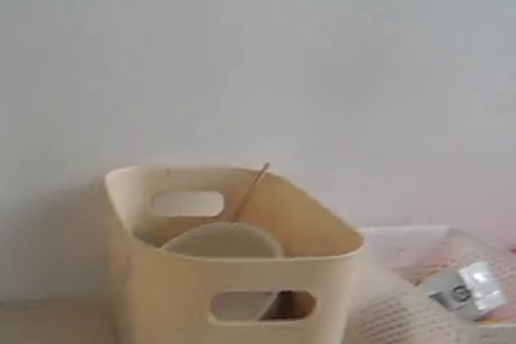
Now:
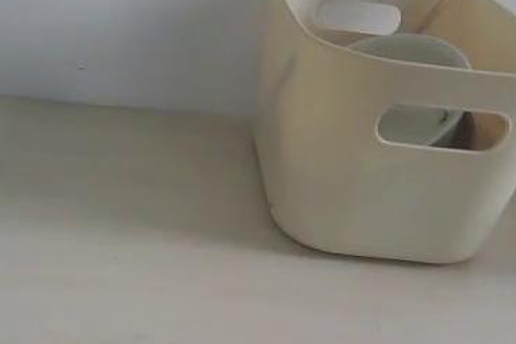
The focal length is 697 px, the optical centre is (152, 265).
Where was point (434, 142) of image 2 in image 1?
[261, 316]
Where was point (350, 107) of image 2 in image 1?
[182, 298]
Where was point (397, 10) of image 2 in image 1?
[219, 194]
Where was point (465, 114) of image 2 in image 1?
[280, 292]
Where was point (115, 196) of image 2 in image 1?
out of view
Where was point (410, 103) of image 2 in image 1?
[231, 289]
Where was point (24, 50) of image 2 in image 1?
out of view
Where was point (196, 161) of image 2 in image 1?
out of view
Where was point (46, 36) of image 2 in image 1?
out of view
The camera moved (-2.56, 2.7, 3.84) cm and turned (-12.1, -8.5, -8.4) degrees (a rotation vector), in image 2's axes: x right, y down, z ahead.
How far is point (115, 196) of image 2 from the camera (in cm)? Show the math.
In image 1: out of view, so can't triangulate
Estimated depth ≈ 52.7 cm
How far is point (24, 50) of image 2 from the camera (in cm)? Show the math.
In image 1: out of view, so can't triangulate
Estimated depth ≈ 63.1 cm
